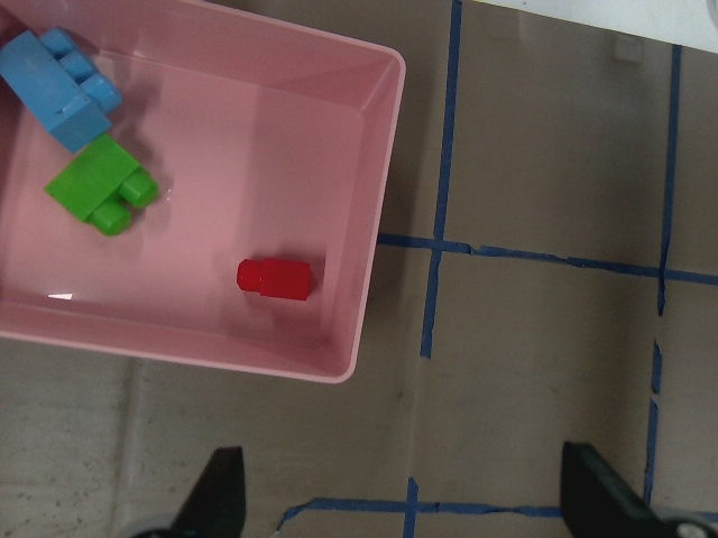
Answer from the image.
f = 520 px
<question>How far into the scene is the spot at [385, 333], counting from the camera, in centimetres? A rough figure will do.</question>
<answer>The spot at [385, 333] has a depth from the camera of 48cm.</answer>
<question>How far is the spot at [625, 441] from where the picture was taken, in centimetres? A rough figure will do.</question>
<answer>The camera sees the spot at [625, 441] at a depth of 51cm.</answer>
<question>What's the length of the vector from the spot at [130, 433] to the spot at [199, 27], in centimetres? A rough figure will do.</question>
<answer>The distance of the spot at [130, 433] from the spot at [199, 27] is about 34cm.</answer>
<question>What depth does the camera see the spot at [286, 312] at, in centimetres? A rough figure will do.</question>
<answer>Relative to the camera, the spot at [286, 312] sits at a depth of 46cm.</answer>
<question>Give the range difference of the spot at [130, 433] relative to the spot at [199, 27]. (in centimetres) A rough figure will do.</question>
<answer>Seen from the camera, the spot at [130, 433] lies further off than the spot at [199, 27] by about 7cm.</answer>
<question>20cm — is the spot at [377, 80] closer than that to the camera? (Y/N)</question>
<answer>N</answer>
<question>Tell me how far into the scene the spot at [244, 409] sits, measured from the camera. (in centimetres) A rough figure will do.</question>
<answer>The camera is separated from the spot at [244, 409] by 46cm.</answer>
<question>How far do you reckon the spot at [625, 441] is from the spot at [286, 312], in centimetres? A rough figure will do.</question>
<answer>A string stretched from the spot at [625, 441] to the spot at [286, 312] would measure 36cm.</answer>
